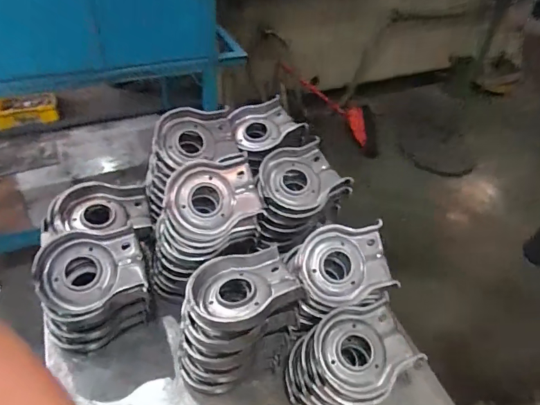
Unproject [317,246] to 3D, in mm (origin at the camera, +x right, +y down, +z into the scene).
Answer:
(64, 59, 540)

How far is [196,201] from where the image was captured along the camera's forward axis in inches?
22.32

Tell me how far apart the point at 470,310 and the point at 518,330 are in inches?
6.33

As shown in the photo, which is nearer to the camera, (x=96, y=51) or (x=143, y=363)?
(x=143, y=363)

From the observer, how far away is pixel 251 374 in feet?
1.777

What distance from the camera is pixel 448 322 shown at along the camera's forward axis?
4.853 feet

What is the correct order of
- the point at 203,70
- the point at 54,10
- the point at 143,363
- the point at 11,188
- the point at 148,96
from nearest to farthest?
the point at 143,363
the point at 54,10
the point at 203,70
the point at 11,188
the point at 148,96

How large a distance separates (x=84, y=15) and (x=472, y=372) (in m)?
1.644

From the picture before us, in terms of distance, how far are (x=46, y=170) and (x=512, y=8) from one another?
250.7cm

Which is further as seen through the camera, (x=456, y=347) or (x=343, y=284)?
(x=456, y=347)

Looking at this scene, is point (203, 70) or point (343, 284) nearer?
point (343, 284)

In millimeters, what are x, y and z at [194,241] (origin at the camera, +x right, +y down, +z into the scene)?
(-103, 54, 546)

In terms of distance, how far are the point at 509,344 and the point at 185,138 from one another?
1.361 meters

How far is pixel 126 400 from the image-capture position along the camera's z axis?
0.506 meters

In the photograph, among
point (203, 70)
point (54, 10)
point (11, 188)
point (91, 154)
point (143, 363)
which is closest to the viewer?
point (143, 363)

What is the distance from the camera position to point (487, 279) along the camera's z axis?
1539mm

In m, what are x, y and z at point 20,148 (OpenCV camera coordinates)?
(-1.071, -0.230, 1.742)

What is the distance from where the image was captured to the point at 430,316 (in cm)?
149.6

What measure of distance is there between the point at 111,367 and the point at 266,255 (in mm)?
264

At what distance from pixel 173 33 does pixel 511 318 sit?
1481 mm

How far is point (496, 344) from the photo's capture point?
1.393 meters

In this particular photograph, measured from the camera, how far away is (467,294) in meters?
1.515

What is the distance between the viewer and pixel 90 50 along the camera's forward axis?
1.174 metres
